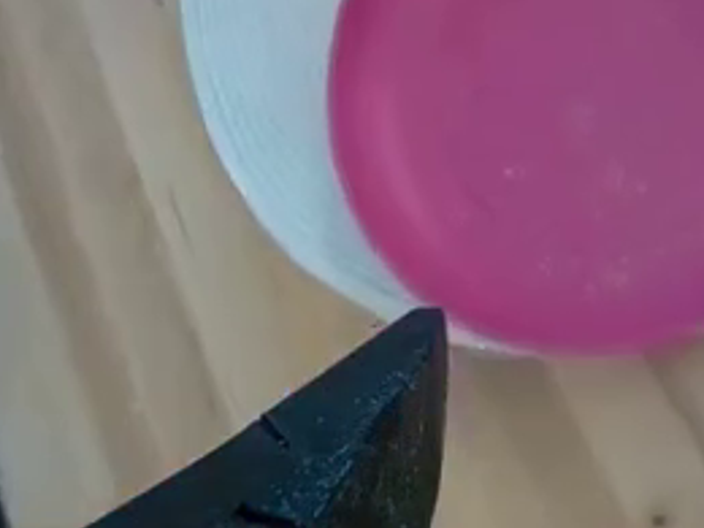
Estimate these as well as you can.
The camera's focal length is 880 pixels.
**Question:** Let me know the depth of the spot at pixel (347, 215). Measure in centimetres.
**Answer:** 35.4

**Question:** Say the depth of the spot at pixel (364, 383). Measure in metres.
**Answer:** 0.087

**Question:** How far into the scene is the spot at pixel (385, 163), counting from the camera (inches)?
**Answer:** 12.8

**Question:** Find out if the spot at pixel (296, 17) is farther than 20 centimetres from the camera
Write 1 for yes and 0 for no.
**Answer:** 1

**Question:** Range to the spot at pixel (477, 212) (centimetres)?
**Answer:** 31.0

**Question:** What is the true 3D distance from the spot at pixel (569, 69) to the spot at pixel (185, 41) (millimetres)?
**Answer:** 195

